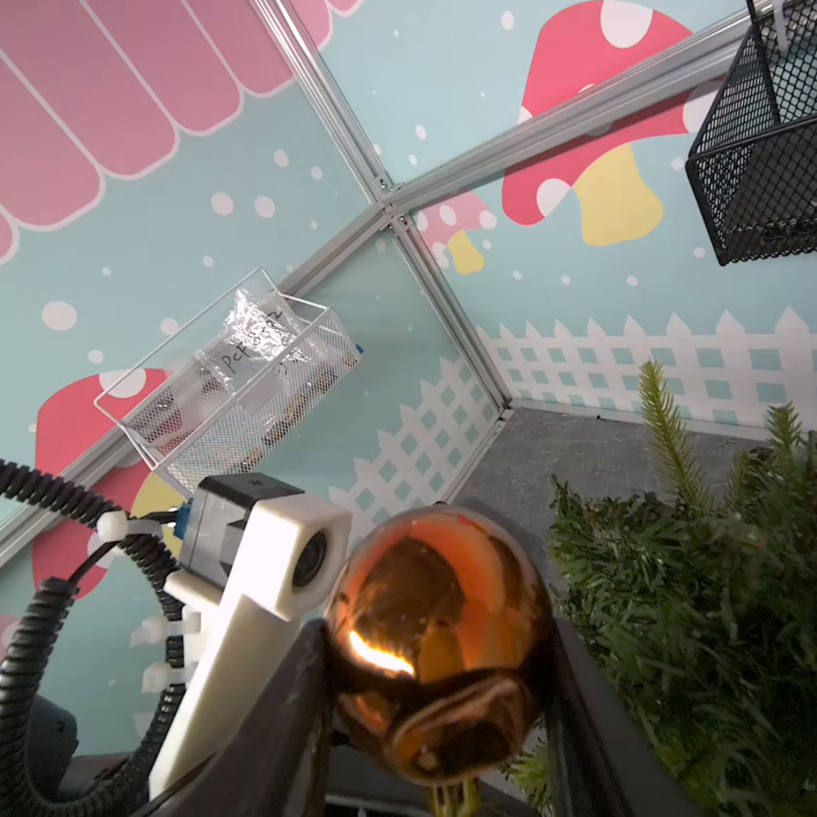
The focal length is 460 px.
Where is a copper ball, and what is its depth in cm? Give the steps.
Pixel: (436, 617)
Endpoints: (338, 659), (551, 630)
Size in the image = √((551 − 338)² + (659 − 630)²) = 215 px
Real size ≈ 3.8 cm
Depth = focal length × real size / size in the image = 460 × 3.8 / 215 = 8.1 cm
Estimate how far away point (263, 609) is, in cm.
14.5
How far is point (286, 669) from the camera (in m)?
0.079
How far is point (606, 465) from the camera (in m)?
0.793
